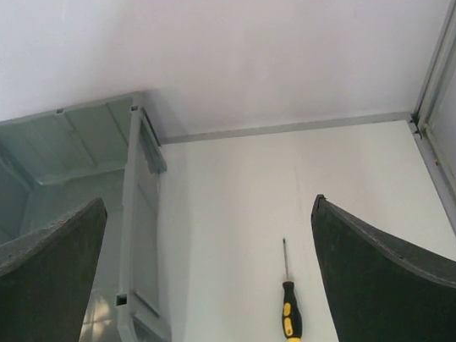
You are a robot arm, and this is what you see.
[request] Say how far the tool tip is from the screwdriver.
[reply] about 405 mm
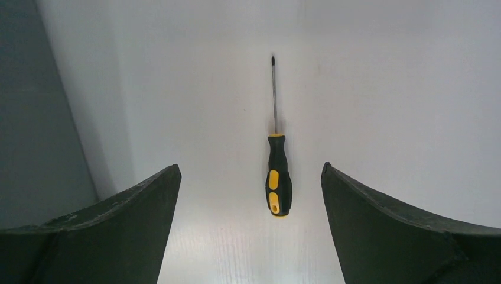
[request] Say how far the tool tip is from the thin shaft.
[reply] about 120 mm
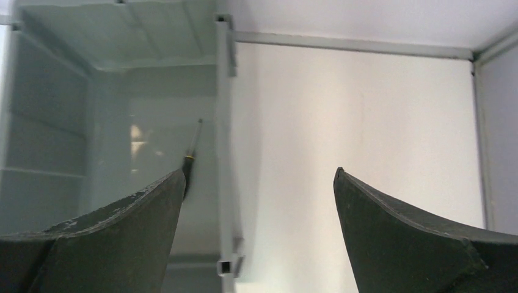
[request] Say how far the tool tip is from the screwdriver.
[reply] about 348 mm
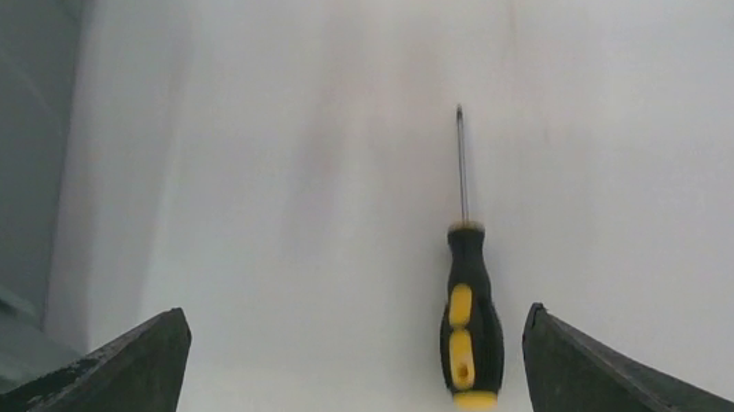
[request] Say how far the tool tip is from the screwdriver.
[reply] about 106 mm
